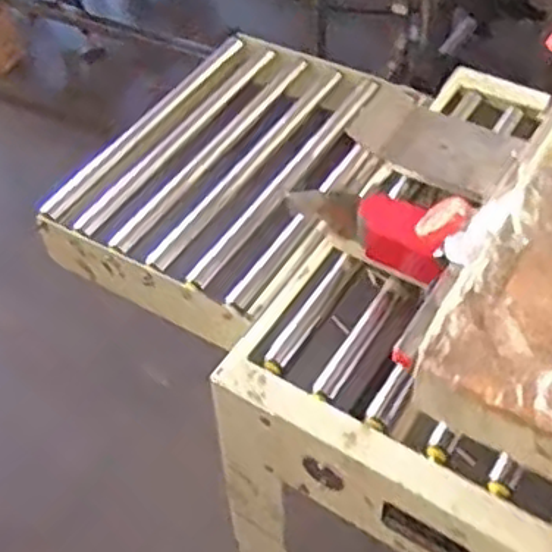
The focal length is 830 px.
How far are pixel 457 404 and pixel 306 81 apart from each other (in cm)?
77.4

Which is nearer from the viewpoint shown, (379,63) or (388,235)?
(388,235)

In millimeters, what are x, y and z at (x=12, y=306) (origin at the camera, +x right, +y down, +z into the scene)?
(-626, 69, 1964)

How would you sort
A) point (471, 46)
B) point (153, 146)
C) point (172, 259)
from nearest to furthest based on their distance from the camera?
point (172, 259), point (153, 146), point (471, 46)

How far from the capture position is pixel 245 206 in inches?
47.79

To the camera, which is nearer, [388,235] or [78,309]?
[388,235]

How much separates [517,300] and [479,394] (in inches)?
4.10

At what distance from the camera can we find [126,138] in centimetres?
132.4

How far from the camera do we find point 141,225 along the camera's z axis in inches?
47.80

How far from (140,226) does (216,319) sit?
0.201 meters

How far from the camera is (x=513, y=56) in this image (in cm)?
212.4

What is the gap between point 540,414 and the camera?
71.4cm

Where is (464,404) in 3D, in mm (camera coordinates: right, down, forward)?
(165, 111, 760)

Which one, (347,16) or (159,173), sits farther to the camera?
(347,16)

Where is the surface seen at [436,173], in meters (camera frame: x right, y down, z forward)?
(0.198, -0.128, 1.032)

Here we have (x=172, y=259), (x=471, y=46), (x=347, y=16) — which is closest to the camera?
(x=172, y=259)

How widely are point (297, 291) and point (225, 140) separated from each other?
330mm

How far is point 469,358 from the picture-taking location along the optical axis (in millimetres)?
755

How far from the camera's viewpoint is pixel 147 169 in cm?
128.0

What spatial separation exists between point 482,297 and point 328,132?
22.90 inches

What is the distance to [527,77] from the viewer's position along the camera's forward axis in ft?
6.906

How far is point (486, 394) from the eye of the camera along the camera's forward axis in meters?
0.743

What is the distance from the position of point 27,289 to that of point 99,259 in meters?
0.814
